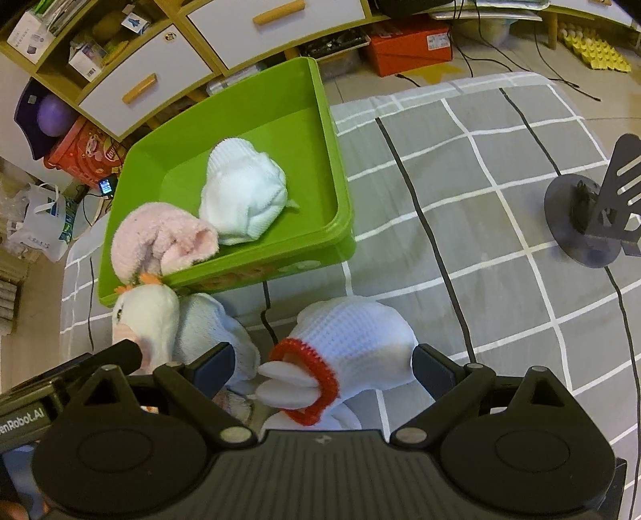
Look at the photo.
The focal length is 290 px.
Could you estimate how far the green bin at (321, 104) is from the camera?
0.205 m

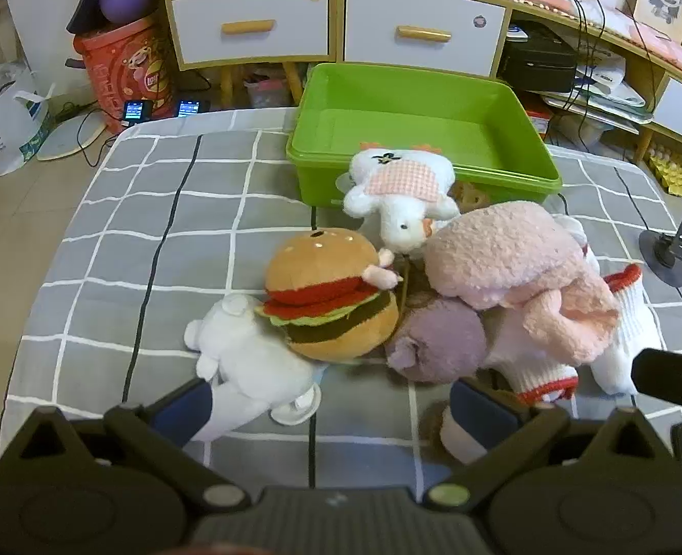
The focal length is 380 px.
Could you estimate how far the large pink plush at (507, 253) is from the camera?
0.187 m

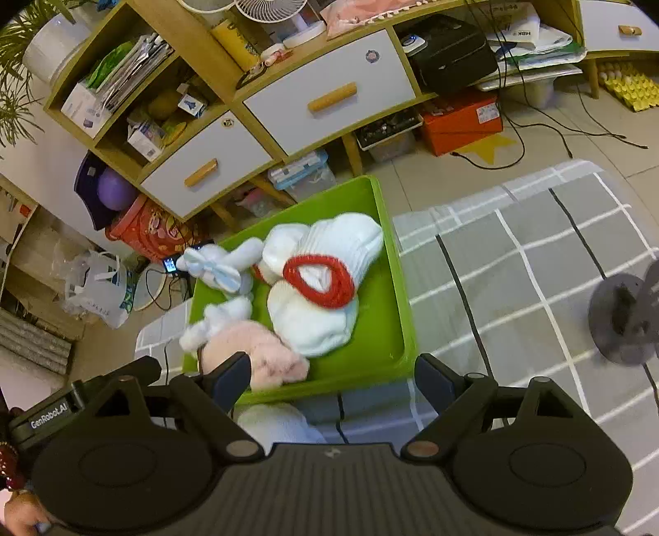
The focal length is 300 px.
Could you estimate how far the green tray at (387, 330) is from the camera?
0.280 m

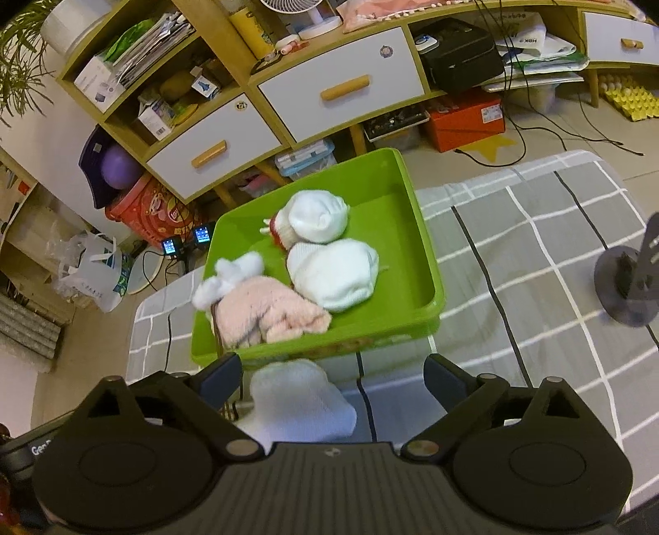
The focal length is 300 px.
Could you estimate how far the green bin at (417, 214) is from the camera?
0.252 m

